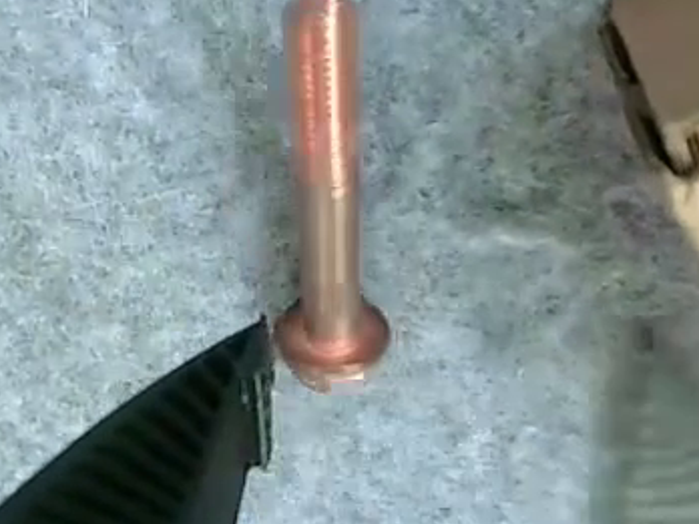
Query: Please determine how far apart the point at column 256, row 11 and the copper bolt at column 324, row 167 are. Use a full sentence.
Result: The actual distance between the point at column 256, row 11 and the copper bolt at column 324, row 167 is close to 2.8cm.
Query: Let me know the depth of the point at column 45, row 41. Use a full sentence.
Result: The range from the camera to the point at column 45, row 41 is 14.9cm.
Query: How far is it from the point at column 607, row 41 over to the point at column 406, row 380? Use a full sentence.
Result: distance from the point at column 607, row 41 to the point at column 406, row 380 is roughly 7.3cm
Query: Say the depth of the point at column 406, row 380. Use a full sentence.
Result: The point at column 406, row 380 sits 17.5cm from the camera.
